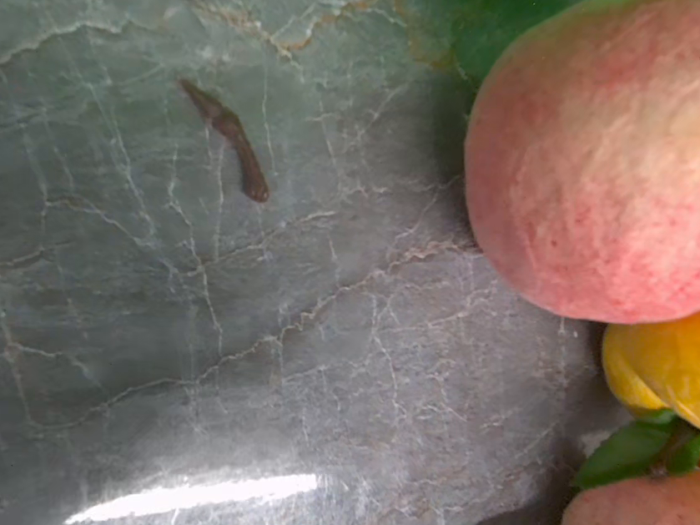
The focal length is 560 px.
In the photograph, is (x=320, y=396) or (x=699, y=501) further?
(x=699, y=501)

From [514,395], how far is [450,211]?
63 millimetres

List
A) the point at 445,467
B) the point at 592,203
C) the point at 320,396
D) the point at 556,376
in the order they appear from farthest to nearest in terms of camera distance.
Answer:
the point at 556,376, the point at 445,467, the point at 320,396, the point at 592,203

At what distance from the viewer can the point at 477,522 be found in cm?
19.1

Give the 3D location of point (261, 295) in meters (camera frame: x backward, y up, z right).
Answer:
(-0.139, -0.008, -0.023)

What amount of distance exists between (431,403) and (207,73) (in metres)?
0.109

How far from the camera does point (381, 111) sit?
0.519 feet

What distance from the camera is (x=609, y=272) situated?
0.438 ft

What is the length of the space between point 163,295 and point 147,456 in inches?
1.42

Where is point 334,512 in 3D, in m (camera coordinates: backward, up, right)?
(-0.156, -0.066, -0.005)

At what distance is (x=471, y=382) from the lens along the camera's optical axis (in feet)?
0.606

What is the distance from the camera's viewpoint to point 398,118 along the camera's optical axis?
16.2 centimetres

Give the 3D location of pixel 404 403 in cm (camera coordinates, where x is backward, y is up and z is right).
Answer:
(-16.9, -3.9, 1.4)

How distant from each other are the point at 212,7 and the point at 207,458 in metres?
0.100

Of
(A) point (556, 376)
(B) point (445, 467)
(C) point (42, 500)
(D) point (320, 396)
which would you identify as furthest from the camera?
(A) point (556, 376)

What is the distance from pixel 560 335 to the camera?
20.9cm

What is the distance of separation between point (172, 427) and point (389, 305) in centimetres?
6.9

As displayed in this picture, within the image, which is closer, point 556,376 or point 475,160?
point 475,160

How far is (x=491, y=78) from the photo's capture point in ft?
0.499

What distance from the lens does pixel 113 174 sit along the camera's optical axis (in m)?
0.115

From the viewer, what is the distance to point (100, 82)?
113 mm

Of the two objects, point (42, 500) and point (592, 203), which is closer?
point (42, 500)
